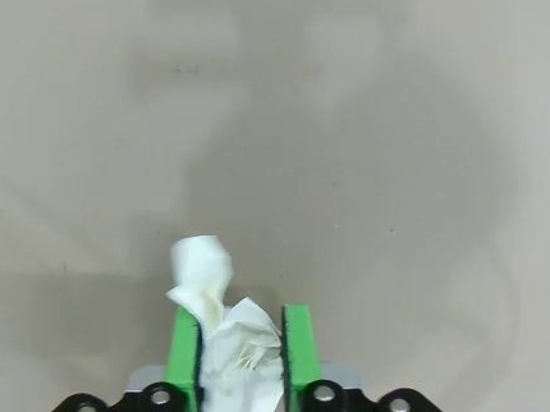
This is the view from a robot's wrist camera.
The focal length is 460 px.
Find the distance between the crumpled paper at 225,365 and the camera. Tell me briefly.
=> Roughly 14 centimetres from the viewpoint.
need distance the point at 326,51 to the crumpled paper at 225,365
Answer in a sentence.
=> The distance is about 10 centimetres.
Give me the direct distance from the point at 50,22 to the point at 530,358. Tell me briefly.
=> Around 23 centimetres.
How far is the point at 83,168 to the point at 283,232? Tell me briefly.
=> roughly 7 centimetres
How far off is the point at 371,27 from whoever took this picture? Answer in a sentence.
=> It's 13 centimetres away.
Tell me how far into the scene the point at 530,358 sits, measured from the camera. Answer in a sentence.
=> That's 18 centimetres.
